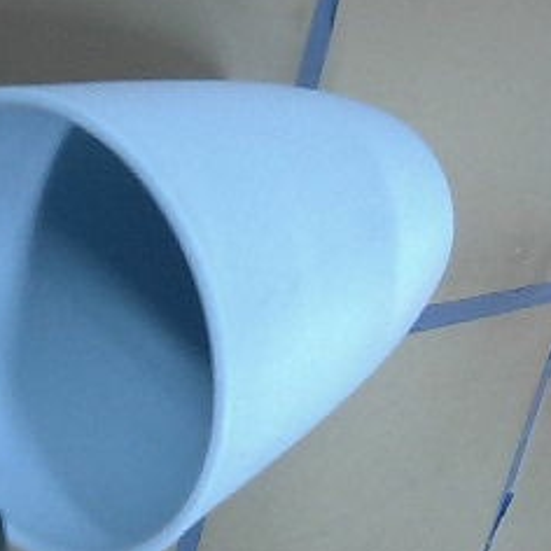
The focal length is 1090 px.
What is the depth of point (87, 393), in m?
0.216
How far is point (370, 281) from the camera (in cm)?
18.9
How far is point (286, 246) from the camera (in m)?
0.165
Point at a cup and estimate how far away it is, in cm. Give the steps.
Location: (248, 241)
Endpoints: (164, 82), (164, 547)
Apparent span = 547 - 82 = 465 px
Physical span ≈ 7.3 cm
Depth = focal length × physical span / apparent span = 1090 × 7.3 / 465 = 17.1 cm
